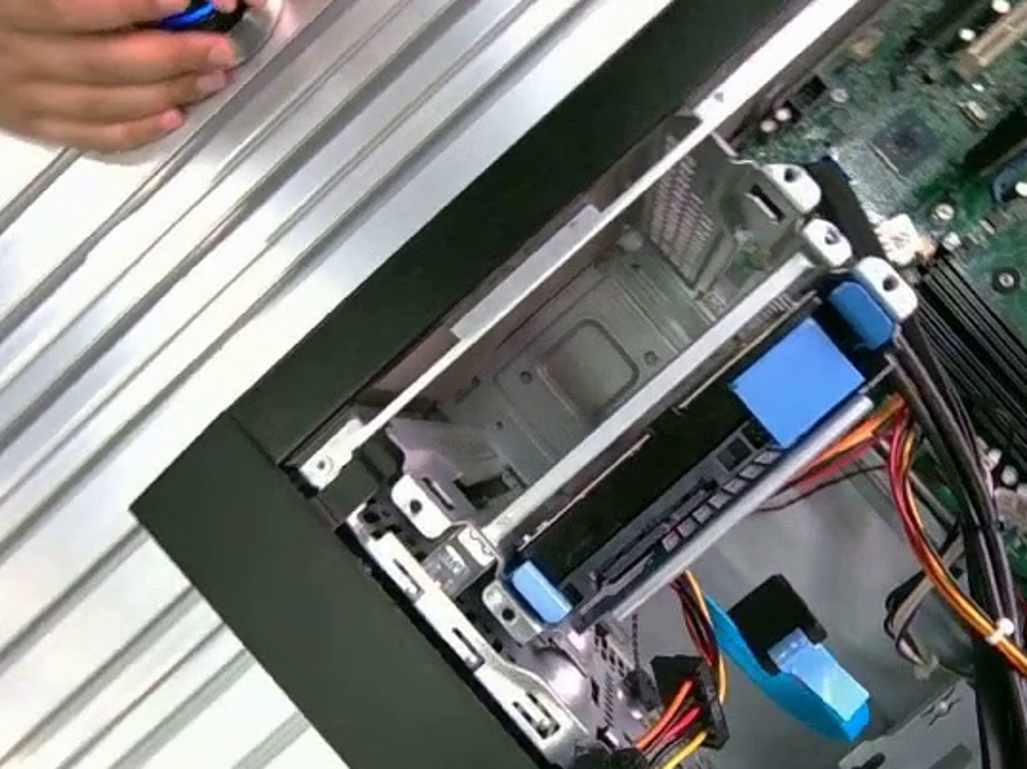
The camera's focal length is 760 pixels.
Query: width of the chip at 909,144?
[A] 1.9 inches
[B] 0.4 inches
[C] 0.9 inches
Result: [C]
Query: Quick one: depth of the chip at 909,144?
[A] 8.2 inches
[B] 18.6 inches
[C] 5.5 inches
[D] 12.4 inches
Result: [D]
